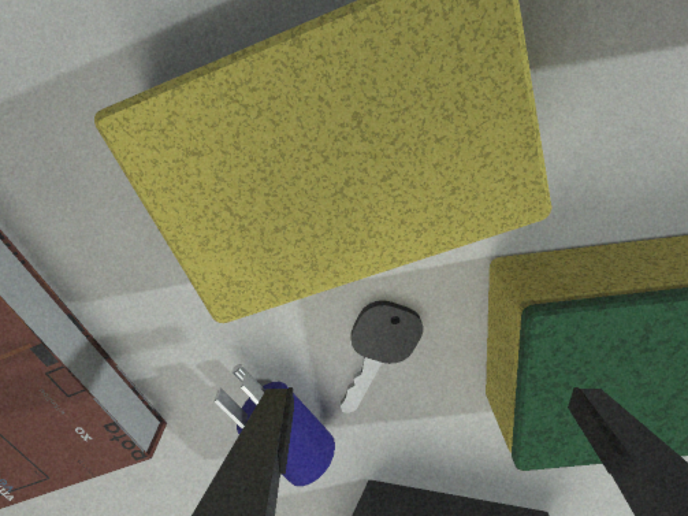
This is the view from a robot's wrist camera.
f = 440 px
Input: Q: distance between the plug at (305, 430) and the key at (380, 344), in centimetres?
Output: Looks like 4.6 cm.
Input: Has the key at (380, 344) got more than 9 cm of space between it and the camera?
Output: yes
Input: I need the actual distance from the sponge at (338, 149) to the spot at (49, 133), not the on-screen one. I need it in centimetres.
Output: Around 9.9 cm.
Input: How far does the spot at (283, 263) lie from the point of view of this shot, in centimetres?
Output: That's 12.6 cm.
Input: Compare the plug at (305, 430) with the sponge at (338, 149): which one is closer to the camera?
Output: The closer one is the sponge.
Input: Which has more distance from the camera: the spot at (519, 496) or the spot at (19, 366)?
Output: The farther one is the spot at (519, 496).
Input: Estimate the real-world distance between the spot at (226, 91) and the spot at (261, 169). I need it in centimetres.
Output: That's roughly 2.0 cm.
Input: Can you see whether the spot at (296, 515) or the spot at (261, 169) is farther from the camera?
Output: The more distant is the spot at (296, 515).
